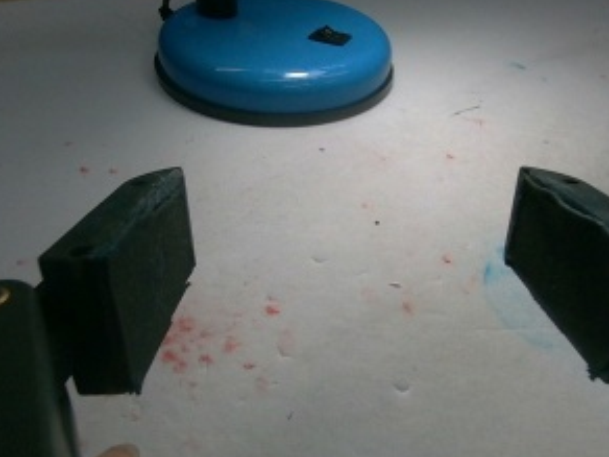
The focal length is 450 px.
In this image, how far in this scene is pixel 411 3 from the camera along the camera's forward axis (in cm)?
39.1

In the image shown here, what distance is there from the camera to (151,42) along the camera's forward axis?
0.983 ft

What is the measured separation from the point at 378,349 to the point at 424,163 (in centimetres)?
10.7

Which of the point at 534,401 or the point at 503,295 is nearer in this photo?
the point at 534,401

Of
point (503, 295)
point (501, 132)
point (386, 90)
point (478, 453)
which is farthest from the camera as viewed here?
point (386, 90)

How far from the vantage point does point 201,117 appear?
9.32 inches

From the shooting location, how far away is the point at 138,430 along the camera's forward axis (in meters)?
0.123

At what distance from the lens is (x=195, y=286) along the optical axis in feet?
0.518

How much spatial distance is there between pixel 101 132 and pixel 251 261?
0.113 meters

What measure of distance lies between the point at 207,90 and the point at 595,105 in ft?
0.761

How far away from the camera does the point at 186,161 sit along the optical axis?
20.9 cm

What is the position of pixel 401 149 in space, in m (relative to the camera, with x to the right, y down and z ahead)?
(0.049, -0.040, 0.224)

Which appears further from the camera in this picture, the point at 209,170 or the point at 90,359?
the point at 209,170

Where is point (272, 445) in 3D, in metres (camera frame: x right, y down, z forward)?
(-0.008, 0.058, 0.121)

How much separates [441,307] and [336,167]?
85 millimetres

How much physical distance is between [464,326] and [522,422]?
0.034m

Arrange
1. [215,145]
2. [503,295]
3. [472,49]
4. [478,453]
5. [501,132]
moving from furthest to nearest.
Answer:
[472,49] > [501,132] > [215,145] > [503,295] > [478,453]

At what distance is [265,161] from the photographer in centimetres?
21.2

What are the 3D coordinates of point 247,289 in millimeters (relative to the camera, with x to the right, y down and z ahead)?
(-20, 21, 158)

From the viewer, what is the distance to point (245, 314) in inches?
5.93

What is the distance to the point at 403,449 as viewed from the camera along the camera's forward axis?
0.397ft

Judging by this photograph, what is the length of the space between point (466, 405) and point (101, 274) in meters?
0.108

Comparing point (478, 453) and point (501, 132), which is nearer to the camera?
point (478, 453)
